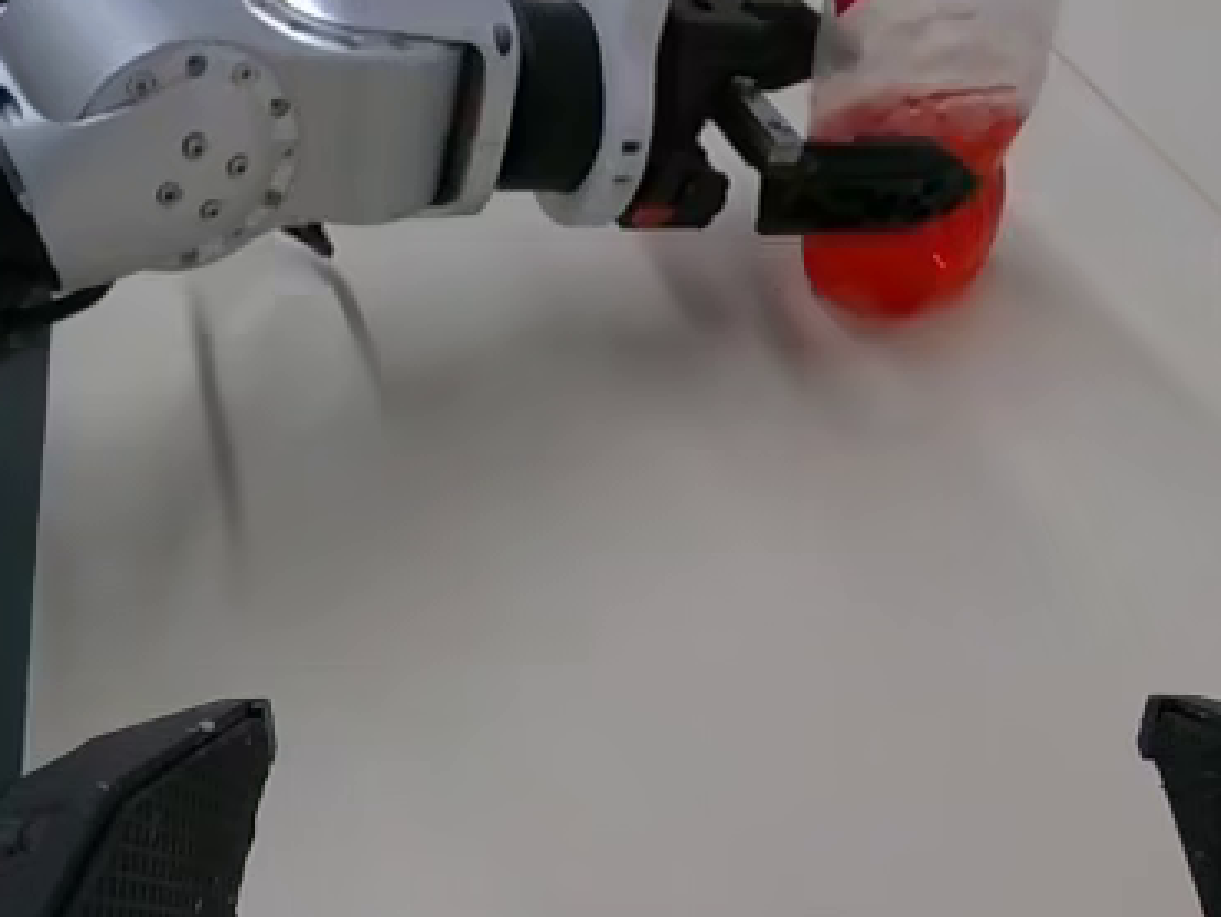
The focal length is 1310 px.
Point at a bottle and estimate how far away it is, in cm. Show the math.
Pixel: (941, 1)
Endpoints: (820, 42), (1038, 86)
Apparent size = √((1038 - 820)² + (86 - 42)²) = 222 px
Physical size ≈ 5.9 cm
Distance = focal length · physical size / apparent size = 1310 · 5.9 / 222 = 34.8 cm
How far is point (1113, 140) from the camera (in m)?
0.440
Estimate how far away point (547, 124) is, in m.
0.325
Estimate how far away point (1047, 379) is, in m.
0.367
